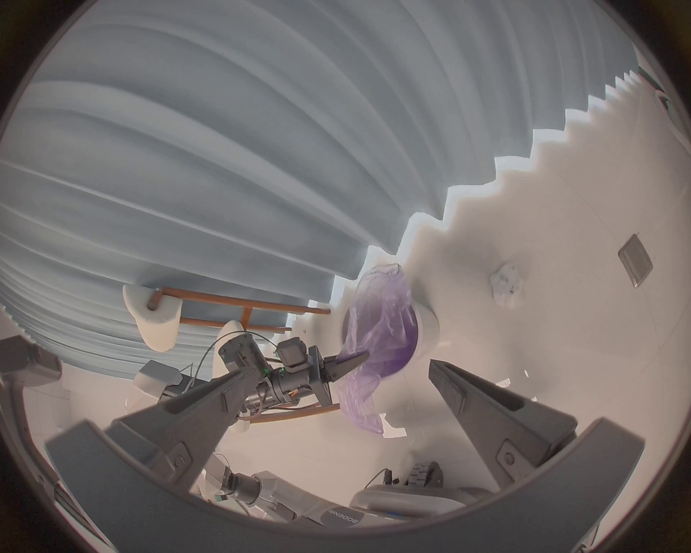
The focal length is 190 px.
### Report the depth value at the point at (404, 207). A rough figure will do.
roughly 0.61m

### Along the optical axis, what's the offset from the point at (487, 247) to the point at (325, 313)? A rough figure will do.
roughly 0.42m

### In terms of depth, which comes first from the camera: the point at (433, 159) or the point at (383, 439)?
the point at (433, 159)

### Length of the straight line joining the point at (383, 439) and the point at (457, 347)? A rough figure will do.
roughly 0.43m

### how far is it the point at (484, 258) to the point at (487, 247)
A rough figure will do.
roughly 0.04m

